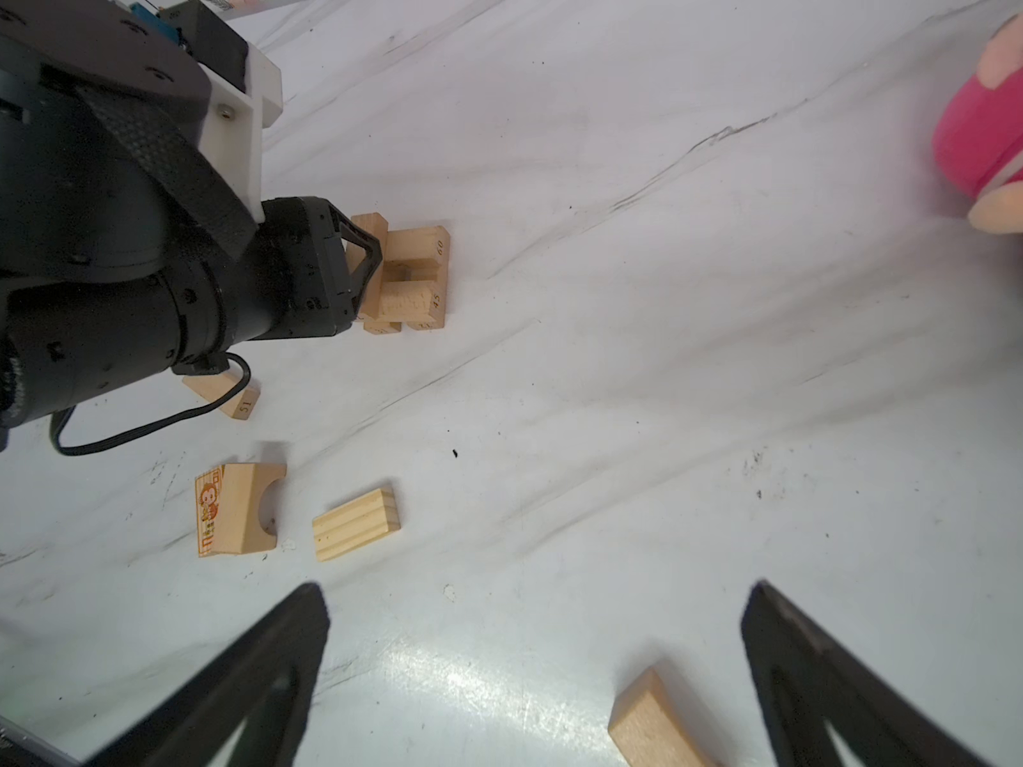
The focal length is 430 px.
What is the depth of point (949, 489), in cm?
21.8
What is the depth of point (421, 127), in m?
0.386
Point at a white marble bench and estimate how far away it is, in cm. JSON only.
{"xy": [663, 398], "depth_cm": 27.0}
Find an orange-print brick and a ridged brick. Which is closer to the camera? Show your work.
Orange-print brick: pixel (208, 511), depth ≈ 33.6 cm
Ridged brick: pixel (355, 524), depth ≈ 29.7 cm
Depths: 29.7 < 33.6
Closer to the camera: ridged brick
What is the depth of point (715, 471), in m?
0.252
